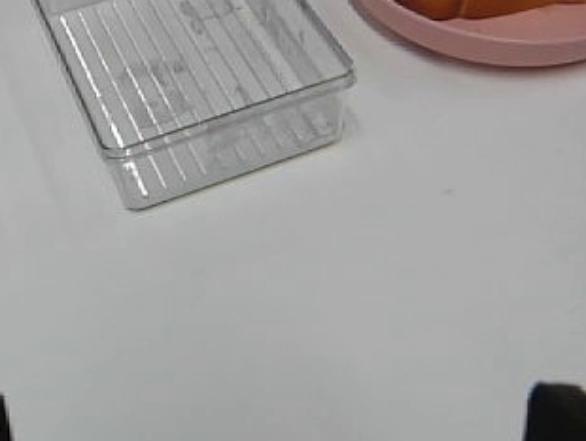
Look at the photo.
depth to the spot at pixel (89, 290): 43.8 cm.
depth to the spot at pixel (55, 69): 53.8 cm.
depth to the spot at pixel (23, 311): 43.1 cm.
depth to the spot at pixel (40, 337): 42.1 cm.
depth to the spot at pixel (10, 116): 51.4 cm.
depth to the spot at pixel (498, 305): 42.9 cm.
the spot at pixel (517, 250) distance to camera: 45.0 cm.
